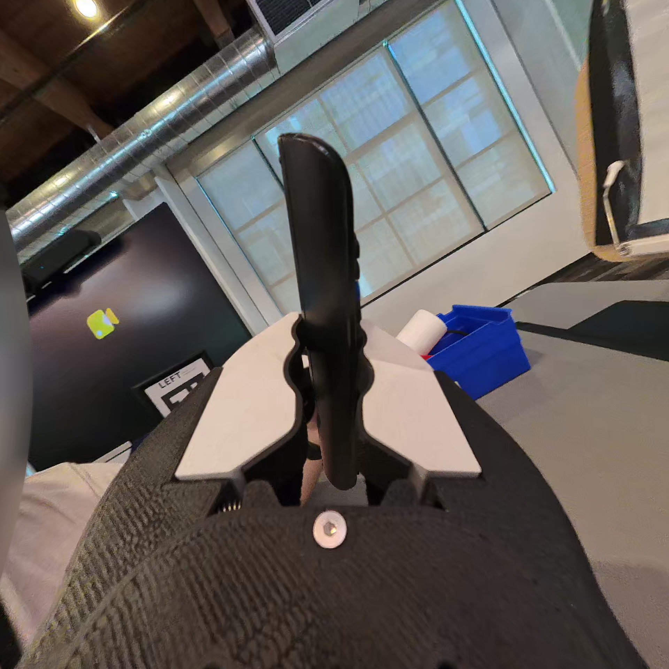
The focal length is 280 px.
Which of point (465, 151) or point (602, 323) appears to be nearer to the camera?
point (602, 323)

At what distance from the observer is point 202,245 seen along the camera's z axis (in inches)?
103.32

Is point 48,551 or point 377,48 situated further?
point 377,48

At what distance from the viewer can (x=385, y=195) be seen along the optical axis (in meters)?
2.871

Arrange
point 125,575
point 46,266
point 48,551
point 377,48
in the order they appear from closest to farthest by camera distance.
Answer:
point 125,575 < point 48,551 < point 46,266 < point 377,48

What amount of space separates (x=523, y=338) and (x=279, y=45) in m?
2.511

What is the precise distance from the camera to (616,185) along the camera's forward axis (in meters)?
0.296

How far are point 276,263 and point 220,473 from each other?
10.183ft

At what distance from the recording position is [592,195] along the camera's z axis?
1.070ft

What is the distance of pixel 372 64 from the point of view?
8.832 feet

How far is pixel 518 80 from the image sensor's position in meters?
2.614

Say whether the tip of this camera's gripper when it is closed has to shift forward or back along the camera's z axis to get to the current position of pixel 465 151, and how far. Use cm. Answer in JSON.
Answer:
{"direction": "forward", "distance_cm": 263.6}

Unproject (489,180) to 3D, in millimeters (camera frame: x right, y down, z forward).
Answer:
(1550, -1540, 2803)

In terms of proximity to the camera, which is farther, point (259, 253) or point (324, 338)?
point (259, 253)

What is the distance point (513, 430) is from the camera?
1.137 feet

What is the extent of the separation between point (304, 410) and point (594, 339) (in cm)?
47.3

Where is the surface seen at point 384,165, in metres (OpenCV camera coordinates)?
(0.501, -1.702, 2.830)

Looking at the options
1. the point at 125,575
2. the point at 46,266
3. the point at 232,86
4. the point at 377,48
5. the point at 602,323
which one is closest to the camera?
the point at 125,575

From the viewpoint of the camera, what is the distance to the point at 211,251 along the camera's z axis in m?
2.756

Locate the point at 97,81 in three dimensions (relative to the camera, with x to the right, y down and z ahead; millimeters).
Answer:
(-1870, -1996, 2214)

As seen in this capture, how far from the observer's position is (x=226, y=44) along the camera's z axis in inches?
87.09

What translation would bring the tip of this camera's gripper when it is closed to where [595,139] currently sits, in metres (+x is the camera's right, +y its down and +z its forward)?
(0.290, -0.208, 0.165)

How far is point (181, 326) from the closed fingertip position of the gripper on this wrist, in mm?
1629

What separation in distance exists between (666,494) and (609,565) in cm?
7.2

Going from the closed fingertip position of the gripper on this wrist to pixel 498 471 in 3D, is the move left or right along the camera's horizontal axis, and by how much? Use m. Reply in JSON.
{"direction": "right", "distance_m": 0.038}

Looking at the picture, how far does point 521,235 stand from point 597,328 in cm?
293.3

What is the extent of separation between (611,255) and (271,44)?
2.553 m
